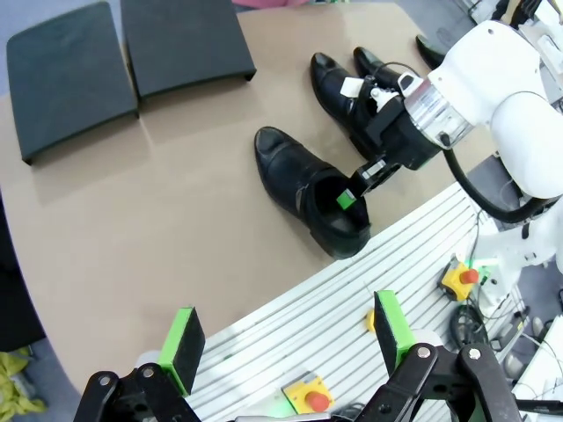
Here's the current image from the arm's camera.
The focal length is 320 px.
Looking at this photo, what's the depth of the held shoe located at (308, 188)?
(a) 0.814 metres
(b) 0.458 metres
(b) 0.458 metres
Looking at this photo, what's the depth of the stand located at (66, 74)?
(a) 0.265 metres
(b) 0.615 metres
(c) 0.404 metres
(c) 0.404 metres
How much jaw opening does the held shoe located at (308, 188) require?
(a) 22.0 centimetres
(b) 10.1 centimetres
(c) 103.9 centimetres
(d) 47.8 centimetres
(b) 10.1 centimetres
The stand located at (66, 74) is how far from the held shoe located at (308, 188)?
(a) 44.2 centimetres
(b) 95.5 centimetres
(a) 44.2 centimetres
